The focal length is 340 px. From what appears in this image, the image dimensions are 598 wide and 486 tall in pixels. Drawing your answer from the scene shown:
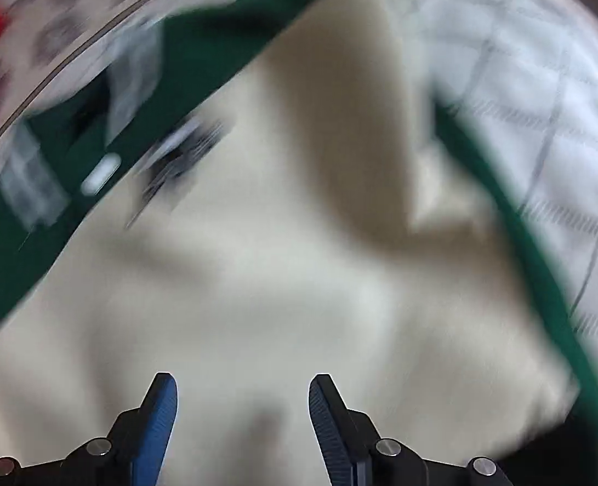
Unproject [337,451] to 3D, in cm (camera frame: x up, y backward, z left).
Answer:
(-5.5, -7.8, -1.2)

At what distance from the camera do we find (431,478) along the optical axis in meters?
0.066

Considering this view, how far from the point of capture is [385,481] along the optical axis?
6.3 centimetres

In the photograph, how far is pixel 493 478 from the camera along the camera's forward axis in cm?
6.0

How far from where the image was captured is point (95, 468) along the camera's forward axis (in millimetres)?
54

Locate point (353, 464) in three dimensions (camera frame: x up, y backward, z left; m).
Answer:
(-0.052, -0.068, -0.015)

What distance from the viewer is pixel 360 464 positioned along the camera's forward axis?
6.8cm

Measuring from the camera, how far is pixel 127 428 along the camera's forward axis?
0.241ft

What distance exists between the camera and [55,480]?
0.165 feet

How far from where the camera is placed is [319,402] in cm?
10.0
